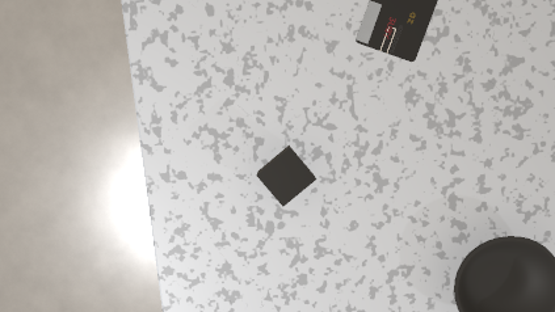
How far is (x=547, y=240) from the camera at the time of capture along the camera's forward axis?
0.437m

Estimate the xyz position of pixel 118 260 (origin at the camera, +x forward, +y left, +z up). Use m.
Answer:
(1.074, 0.357, -0.235)

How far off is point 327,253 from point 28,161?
2.809ft

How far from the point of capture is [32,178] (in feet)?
3.467

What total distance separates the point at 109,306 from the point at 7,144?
42.1 cm

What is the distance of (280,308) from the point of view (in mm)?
442

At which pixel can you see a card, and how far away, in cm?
(403, 3), 41.8 cm

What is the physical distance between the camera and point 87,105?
1043 mm

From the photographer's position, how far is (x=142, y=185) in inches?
41.69

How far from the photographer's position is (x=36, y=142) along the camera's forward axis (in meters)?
1.050

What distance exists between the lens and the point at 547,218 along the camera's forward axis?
0.435 m

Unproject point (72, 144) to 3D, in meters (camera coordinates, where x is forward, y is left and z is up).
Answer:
(1.050, 0.444, 0.024)

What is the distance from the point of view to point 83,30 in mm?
1029

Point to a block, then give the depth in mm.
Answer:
[286, 176], 401 mm

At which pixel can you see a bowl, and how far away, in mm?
(508, 287), 437 mm
